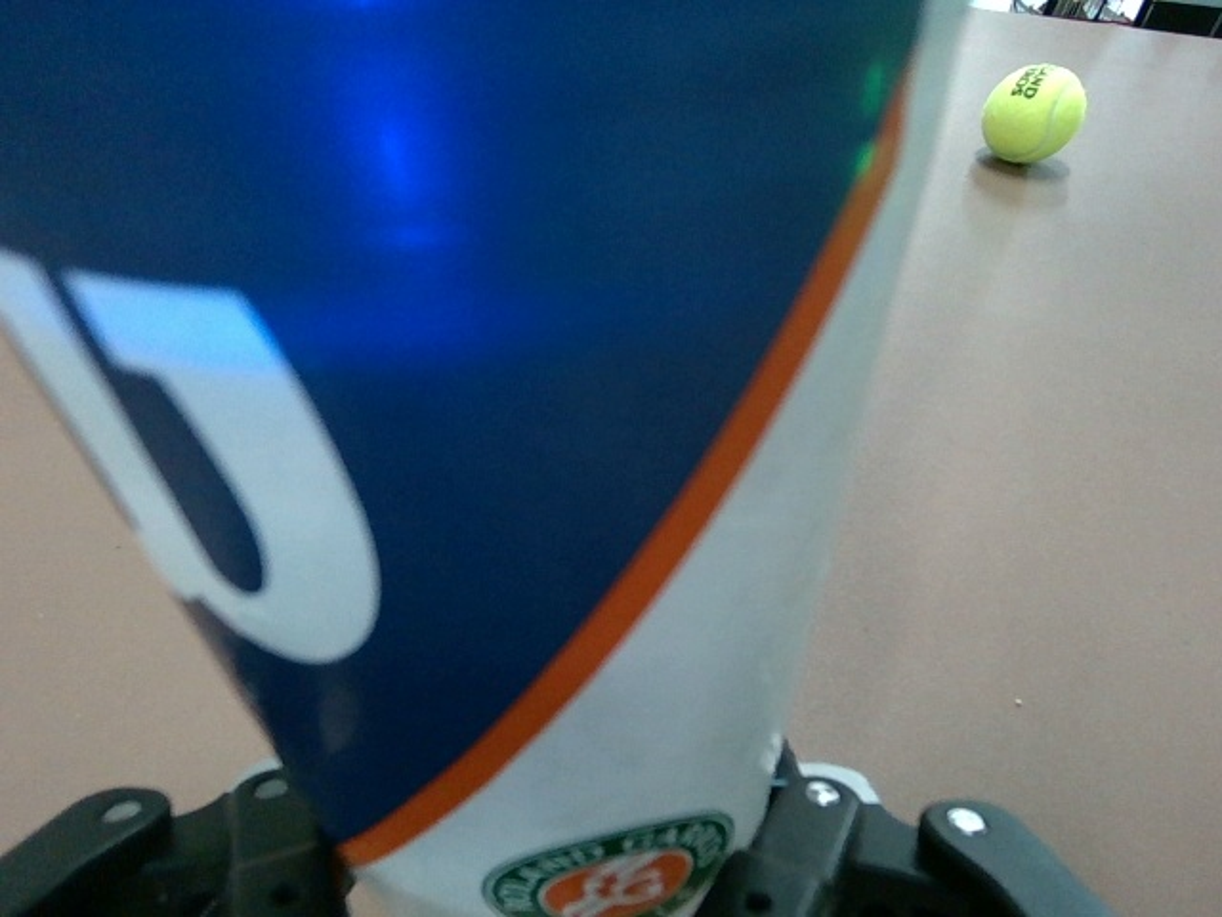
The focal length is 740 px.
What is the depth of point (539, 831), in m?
0.074
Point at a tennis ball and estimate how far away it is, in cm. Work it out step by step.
Pixel: (1033, 115)
Endpoints: (1014, 74), (1053, 152)
Size in the image = √((1053 − 1014)² + (152 − 74)²) = 87 px
Actual size ≈ 6.7 cm
Depth = focal length × actual size ÷ size in the image = 740 × 6.7 ÷ 87 = 57.0 cm
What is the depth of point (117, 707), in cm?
22.6
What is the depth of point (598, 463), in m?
0.049
